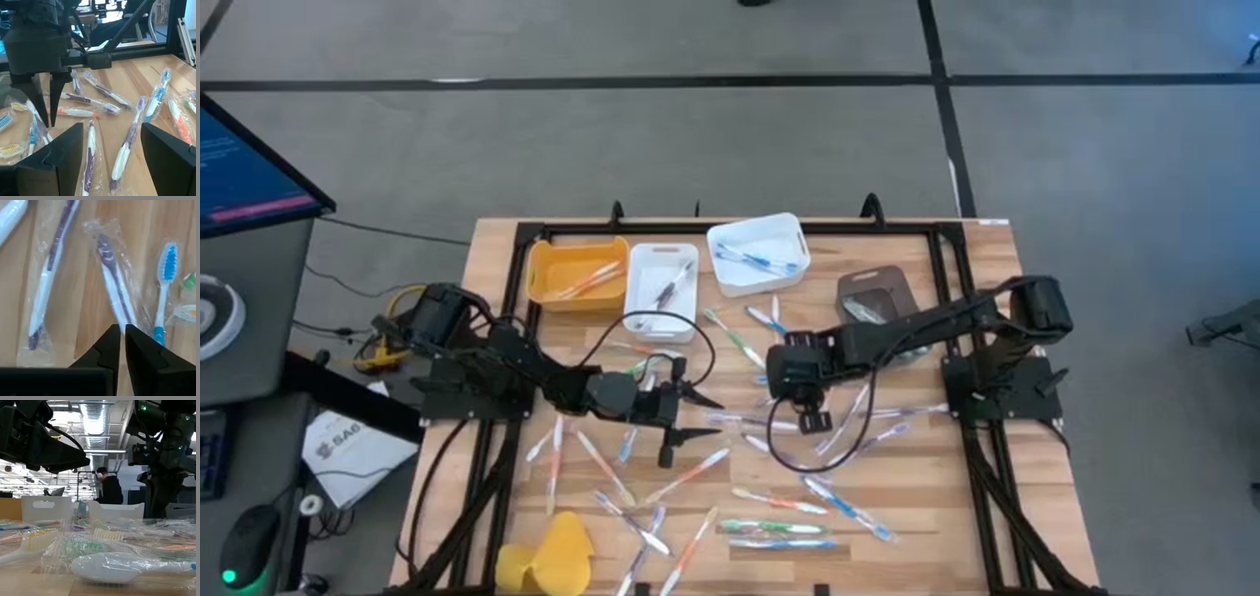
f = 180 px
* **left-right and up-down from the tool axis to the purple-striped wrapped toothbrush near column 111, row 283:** 0.6 cm left, 1.9 cm up.
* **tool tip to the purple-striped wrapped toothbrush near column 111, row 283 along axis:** 4.1 cm.
